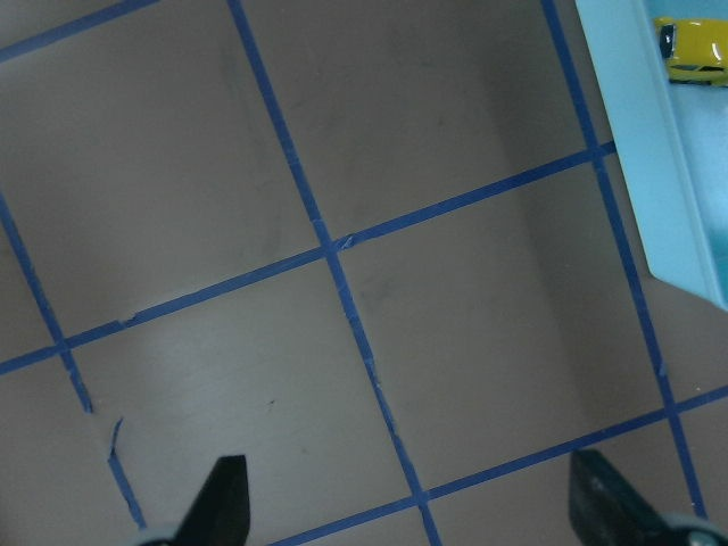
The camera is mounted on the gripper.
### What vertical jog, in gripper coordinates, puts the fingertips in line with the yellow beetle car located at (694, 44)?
201 millimeters up

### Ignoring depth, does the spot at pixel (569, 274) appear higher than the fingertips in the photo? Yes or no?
yes

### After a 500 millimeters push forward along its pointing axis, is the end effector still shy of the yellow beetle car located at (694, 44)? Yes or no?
no

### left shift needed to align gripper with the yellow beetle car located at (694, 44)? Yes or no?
no

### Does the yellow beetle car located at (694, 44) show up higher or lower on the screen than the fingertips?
higher

